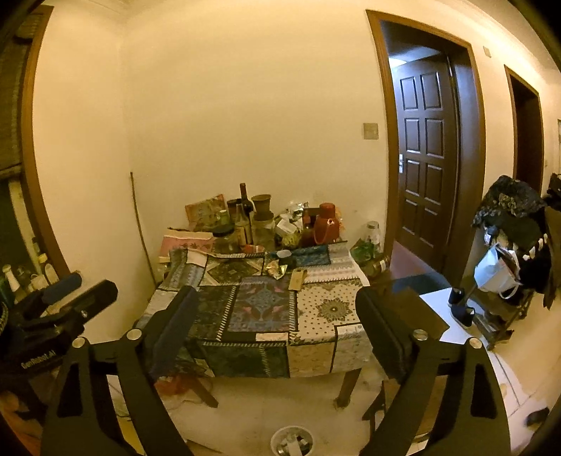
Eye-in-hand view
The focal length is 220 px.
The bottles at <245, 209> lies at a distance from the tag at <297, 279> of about 431 mm.
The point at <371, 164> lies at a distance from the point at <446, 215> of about 1052 mm.
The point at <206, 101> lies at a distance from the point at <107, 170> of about 656 mm.
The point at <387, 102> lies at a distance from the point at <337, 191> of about 575 mm.
